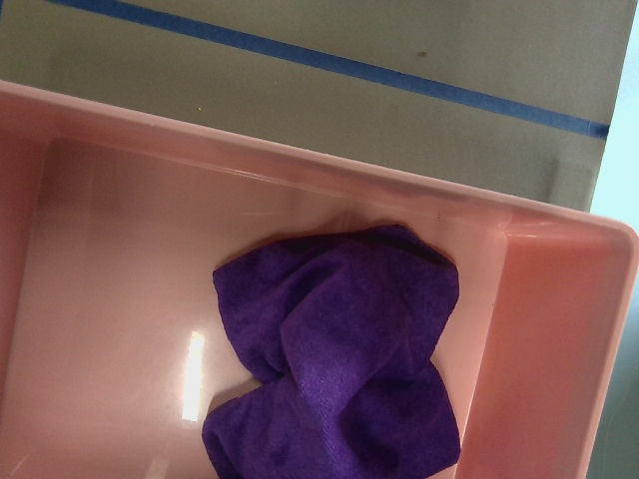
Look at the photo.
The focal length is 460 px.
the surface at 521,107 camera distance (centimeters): 31.2
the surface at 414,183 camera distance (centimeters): 20.4
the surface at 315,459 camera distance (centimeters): 24.6
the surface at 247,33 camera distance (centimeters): 28.8
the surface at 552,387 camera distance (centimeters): 25.3
